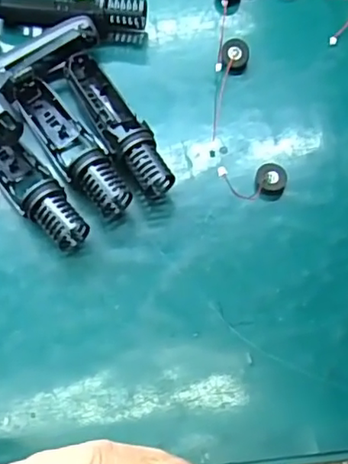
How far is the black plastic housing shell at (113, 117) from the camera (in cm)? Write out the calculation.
Endpoints: (67, 61), (170, 189)
Real span ~ 11.3 cm
Span in the image = sqrt((170 - 67)**2 + (189 - 61)**2) = 164 px
Focal length ~ 580 px
Distance = focal length * real span / span in the image = 580 * 11.3 / 164 = 40.0 cm
